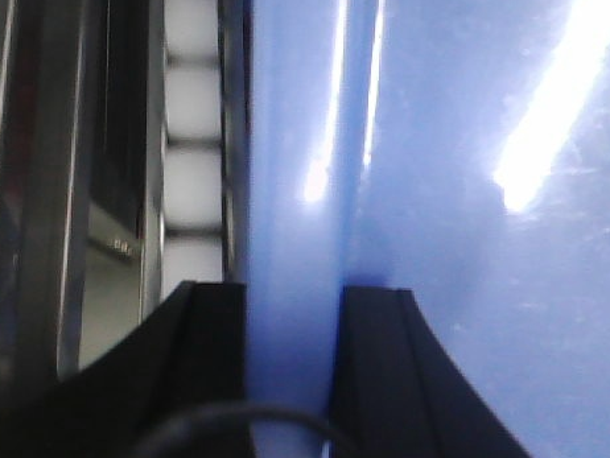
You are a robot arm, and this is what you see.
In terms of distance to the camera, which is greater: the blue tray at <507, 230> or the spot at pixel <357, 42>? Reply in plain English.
The blue tray at <507, 230>, by depth.
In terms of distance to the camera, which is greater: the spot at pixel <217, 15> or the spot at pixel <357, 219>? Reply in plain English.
The spot at pixel <217, 15>, by depth.
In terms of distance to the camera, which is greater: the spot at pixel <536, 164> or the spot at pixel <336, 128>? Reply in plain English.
The spot at pixel <536, 164>, by depth.
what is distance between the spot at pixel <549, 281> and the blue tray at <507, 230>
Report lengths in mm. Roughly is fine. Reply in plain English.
Straight line: 17 mm.
